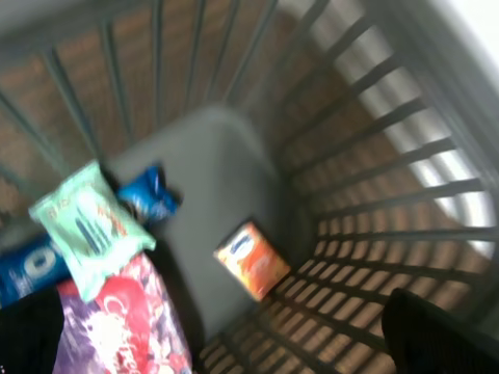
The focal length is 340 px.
Reading the image from its right edge, does the blue packet at pixel [148, 198] come later than the orange packet at pixel [250, 258]?
a) yes
b) no
a)
If the arm must grab whichever item is horizontally nearer the left edge of the image, which does it take, the blue packet at pixel [148, 198] or the orange packet at pixel [250, 258]?
a) the blue packet
b) the orange packet
a)
With a gradient filter shading the lower part of the frame, which of the orange packet at pixel [250, 258] or the blue packet at pixel [148, 198] receives heavier shading?
a) the orange packet
b) the blue packet
a)
Sorting the blue packet at pixel [148, 198] and the orange packet at pixel [250, 258] by pixel row counted from the top, largest first, which ends up first in the list: the blue packet at pixel [148, 198] or the orange packet at pixel [250, 258]?
a) the orange packet
b) the blue packet
a)
